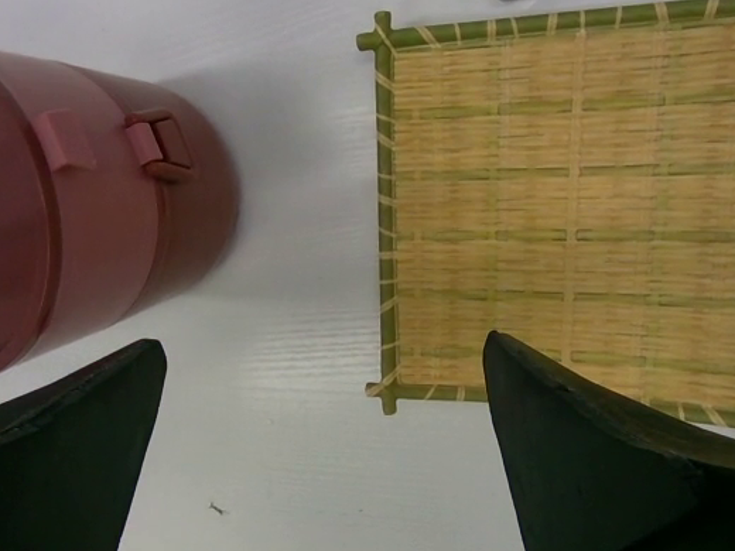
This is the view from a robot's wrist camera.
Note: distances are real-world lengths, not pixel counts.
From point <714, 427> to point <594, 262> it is 11 cm.
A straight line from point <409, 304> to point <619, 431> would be 25 cm long.
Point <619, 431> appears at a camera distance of 8 cm.
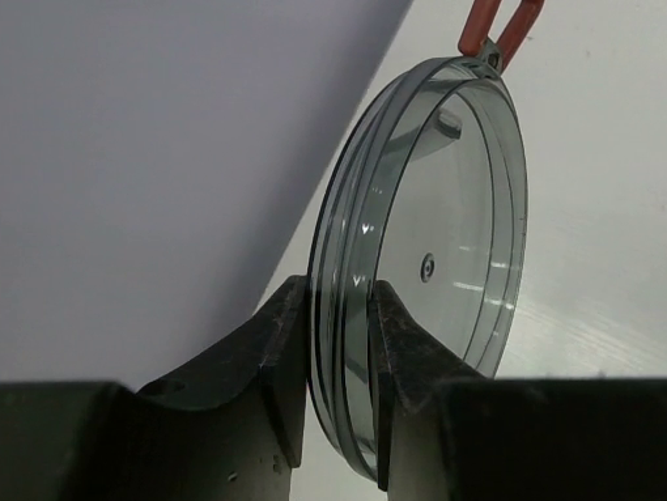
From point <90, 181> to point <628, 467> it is 38 cm.
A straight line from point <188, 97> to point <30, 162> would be 12 cm long.
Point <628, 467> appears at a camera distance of 3 cm.
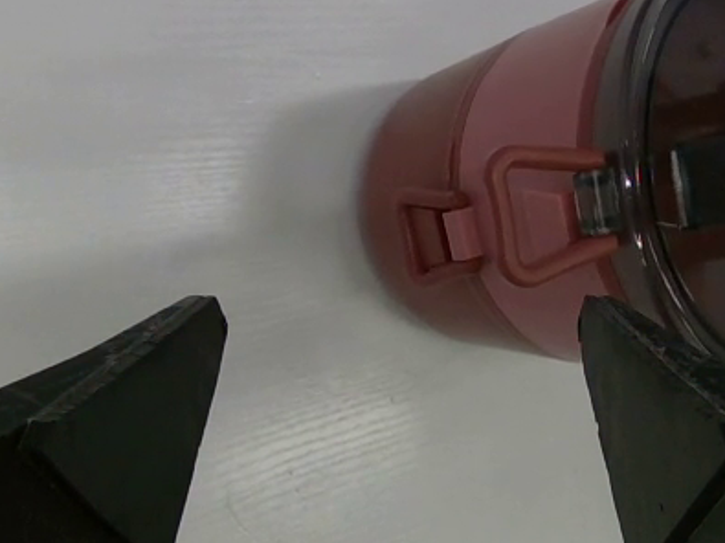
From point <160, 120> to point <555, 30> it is 17 cm.
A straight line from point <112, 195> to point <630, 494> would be 24 cm long.
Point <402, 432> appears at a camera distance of 36 cm.
